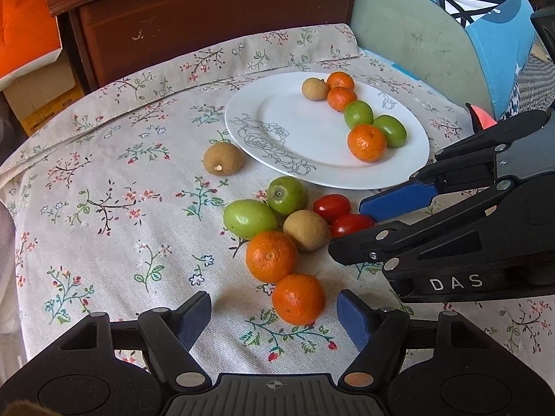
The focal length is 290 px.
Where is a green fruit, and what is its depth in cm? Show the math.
Pixel: (246, 217)
Opposite edges: (225, 227), (270, 208)
Apparent size = sqrt((270 - 225)^2 + (227 - 208)^2) = 49 px
Actual size ≈ 3.2 cm
Depth = focal length * actual size / apparent size = 290 * 3.2 / 49 = 18.9 cm
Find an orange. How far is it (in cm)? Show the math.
Pixel: (299, 300)
Opposite edges: (272, 299), (325, 299)
Apparent size = 325 - 272 = 53 px
Actual size ≈ 3.0 cm
Depth = focal length * actual size / apparent size = 290 * 3.0 / 53 = 16.4 cm
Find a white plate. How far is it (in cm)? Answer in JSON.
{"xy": [295, 135], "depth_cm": 25.8}
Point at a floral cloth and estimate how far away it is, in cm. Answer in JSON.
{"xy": [114, 203], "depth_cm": 21.3}
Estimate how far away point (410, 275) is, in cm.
9.8
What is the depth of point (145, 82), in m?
0.284
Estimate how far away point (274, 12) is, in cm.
34.1
